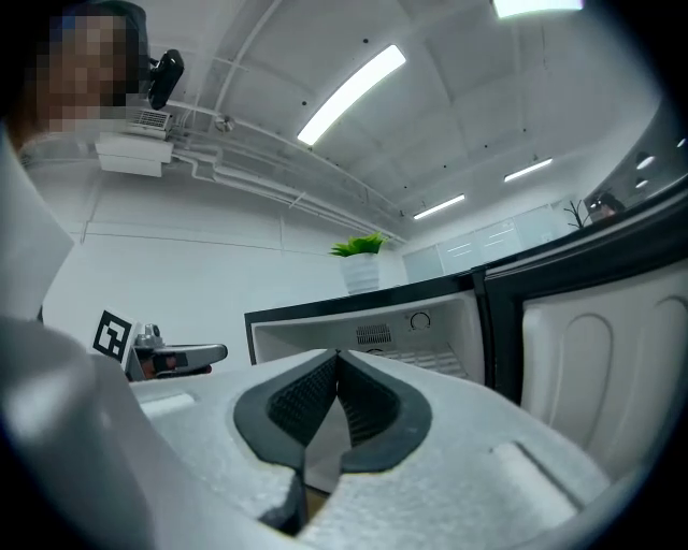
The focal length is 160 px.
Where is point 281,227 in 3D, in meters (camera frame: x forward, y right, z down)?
(2.368, -0.963, -0.665)

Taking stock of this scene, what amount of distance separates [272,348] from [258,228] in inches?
86.79

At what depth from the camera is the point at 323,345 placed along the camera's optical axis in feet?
1.46

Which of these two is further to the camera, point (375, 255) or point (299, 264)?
point (299, 264)

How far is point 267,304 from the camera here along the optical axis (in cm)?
195.0

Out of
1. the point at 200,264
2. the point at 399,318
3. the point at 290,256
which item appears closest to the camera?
the point at 399,318

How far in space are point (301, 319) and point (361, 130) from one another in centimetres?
299.4

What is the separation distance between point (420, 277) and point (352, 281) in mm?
4773

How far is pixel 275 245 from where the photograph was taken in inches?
87.86

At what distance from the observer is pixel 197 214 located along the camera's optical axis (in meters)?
1.53

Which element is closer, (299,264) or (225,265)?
(225,265)

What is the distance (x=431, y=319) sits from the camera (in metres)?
0.33

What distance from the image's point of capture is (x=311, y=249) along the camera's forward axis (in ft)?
8.83

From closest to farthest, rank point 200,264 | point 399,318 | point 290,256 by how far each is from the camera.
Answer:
point 399,318
point 200,264
point 290,256

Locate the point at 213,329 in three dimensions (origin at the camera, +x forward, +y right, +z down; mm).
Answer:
(1433, -1416, 643)

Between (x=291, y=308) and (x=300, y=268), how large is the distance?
227.5 cm

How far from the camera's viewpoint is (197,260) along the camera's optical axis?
1461mm

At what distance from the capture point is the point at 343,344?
1.388 ft

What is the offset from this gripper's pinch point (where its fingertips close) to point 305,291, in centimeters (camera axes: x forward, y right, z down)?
(231.1, -56.8, 27.2)

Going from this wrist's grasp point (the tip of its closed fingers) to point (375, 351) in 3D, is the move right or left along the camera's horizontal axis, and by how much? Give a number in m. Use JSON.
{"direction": "right", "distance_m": 0.088}

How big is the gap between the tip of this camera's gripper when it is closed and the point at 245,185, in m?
2.20

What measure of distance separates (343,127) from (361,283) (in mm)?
2761

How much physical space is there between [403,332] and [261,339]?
32.2cm

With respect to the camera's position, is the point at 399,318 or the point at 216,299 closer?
the point at 399,318

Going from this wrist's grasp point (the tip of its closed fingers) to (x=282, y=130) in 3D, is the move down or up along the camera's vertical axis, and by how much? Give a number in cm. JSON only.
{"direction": "up", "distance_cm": 204.9}

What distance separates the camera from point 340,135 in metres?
2.17

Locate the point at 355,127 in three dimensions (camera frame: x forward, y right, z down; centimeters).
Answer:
(204.5, 18.0, -222.8)
